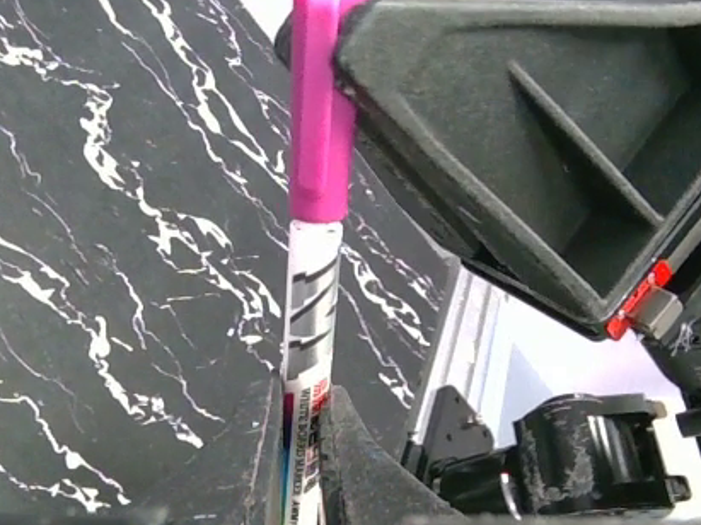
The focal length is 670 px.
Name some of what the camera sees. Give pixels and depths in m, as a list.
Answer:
- purple cap [323, 92]: 0.113 m
- pen [307, 312]: 0.129 m

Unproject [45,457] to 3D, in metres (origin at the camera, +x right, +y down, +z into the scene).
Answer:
(-0.125, 0.080, 0.261)

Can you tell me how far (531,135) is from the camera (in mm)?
134

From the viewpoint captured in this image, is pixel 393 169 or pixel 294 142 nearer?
pixel 294 142

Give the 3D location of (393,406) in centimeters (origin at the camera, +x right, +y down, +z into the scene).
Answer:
(3.0, 10.2, 46.8)

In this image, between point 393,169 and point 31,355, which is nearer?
point 393,169

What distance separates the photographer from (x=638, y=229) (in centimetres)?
14.5

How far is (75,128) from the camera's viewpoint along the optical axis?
1.157 ft

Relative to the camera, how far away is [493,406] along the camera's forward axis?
1.912 feet

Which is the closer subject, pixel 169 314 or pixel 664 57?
pixel 664 57

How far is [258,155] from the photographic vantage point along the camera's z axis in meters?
0.471

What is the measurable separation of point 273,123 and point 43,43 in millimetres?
182

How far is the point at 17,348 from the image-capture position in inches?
10.74

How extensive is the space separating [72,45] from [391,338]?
0.947ft

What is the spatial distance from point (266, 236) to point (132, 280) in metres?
0.121

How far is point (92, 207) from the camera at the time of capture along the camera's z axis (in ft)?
1.107

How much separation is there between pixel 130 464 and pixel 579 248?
22.5 centimetres

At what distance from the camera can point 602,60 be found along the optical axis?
0.457ft
